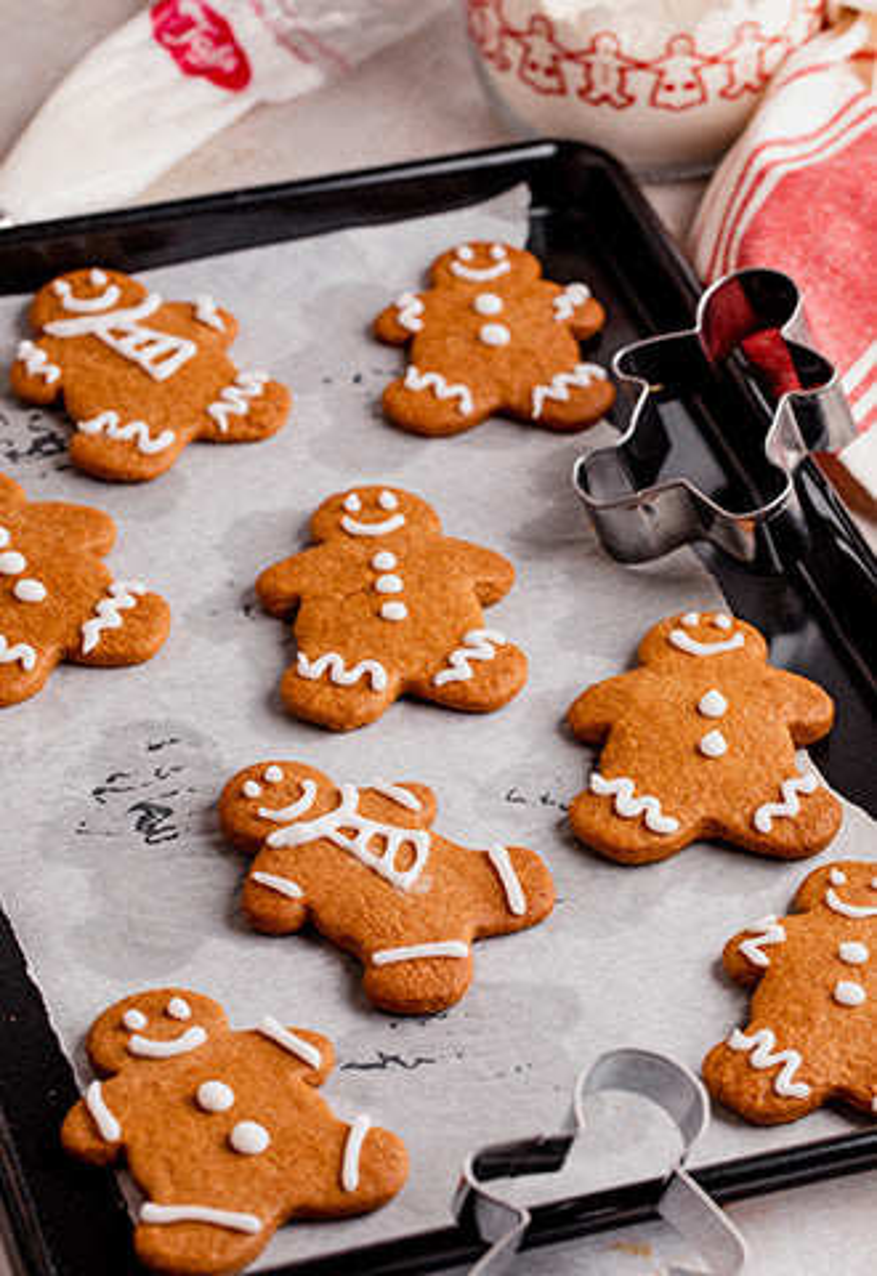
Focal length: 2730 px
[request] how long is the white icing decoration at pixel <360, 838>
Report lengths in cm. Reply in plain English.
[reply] I'd put the white icing decoration at pixel <360, 838> at 4.3cm.
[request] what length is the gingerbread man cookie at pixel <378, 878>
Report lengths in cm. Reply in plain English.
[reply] It's 8.1cm long.
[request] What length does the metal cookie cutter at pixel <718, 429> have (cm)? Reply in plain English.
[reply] It's 9.2cm long.
